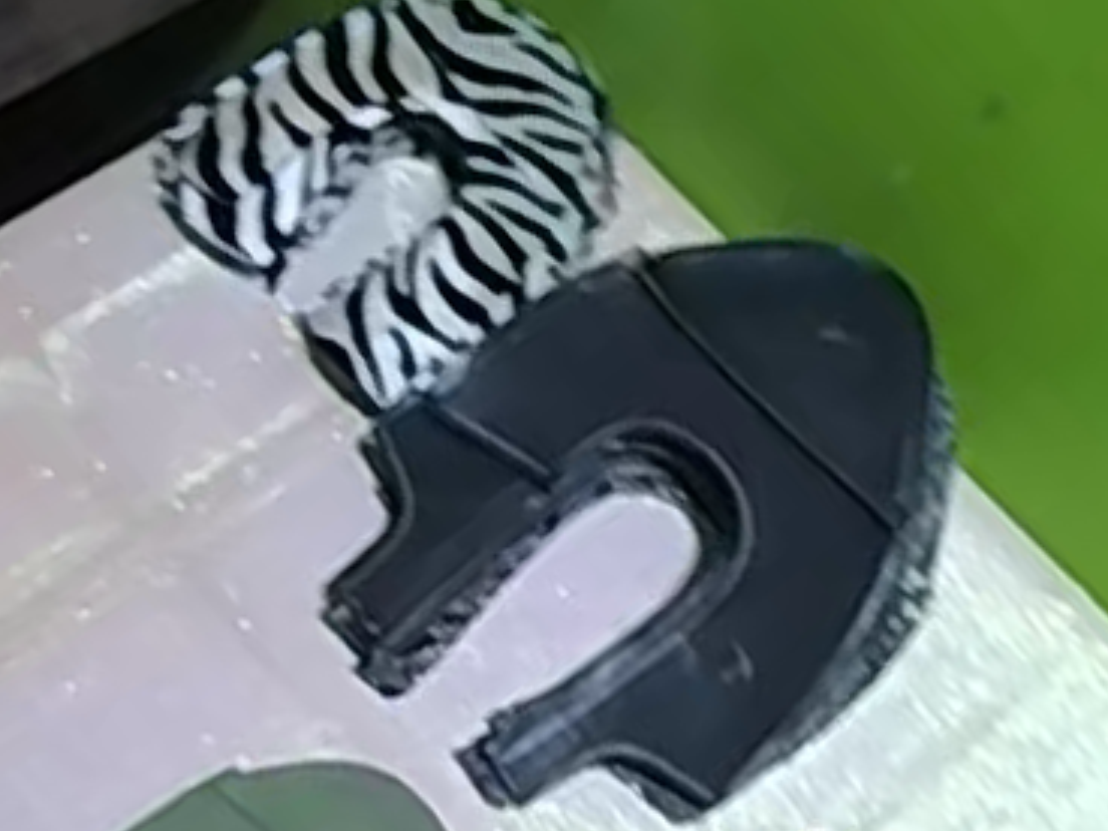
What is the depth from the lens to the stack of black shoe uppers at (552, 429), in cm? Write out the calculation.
Opposite edges: (332, 578), (934, 574)
Physical size across the view: about 23.1 cm
Apparent size = sqrt((934 - 332)^2 + (578 - 574)^2) = 602 px
Focal length: about 1840 px
Distance = focal length * physical size / apparent size = 1840 * 23.1 / 602 = 70.6 cm
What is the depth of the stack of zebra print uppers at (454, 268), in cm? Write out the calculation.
Opposite edges: (249, 283), (558, 35)
Physical size across the view: about 17.0 cm
Apparent size = sqrt((558 - 249)^2 + (283 - 35)^2) = 396 px
Distance = focal length * physical size / apparent size = 1840 * 17.0 / 396 = 79.0 cm
